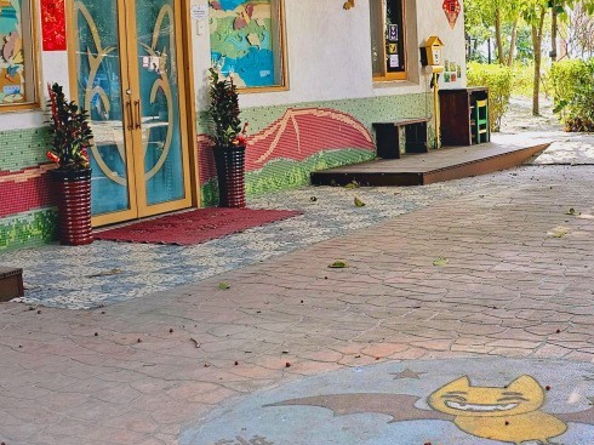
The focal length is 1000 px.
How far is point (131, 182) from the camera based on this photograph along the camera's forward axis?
900cm

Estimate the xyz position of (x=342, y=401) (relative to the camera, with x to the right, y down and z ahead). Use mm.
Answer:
(192, 739, 4227)

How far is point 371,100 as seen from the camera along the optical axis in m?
12.2

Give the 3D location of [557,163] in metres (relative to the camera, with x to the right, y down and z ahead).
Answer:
(3.45, -0.78, 13.06)

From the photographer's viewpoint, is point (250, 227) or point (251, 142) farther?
point (251, 142)

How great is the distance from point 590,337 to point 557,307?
658 millimetres

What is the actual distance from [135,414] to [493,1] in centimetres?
1925

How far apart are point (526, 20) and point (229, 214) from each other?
1425 cm

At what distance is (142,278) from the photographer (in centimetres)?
688

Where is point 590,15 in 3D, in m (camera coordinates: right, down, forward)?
(5.24, -3.70, 17.33)

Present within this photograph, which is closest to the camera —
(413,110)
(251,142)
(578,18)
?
(251,142)

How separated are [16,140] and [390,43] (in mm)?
6342

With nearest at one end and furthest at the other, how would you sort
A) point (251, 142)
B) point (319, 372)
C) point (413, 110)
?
point (319, 372)
point (251, 142)
point (413, 110)

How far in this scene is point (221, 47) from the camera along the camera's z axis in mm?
9954

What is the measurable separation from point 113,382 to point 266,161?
596 cm

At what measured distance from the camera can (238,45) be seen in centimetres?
1019

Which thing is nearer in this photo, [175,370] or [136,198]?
[175,370]

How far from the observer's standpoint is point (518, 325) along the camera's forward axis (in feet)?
17.3

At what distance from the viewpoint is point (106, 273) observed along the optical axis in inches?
279

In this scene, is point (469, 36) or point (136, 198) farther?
point (469, 36)

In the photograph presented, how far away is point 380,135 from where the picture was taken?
40.4 ft

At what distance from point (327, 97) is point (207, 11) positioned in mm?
2197

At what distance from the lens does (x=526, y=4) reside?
2005 centimetres
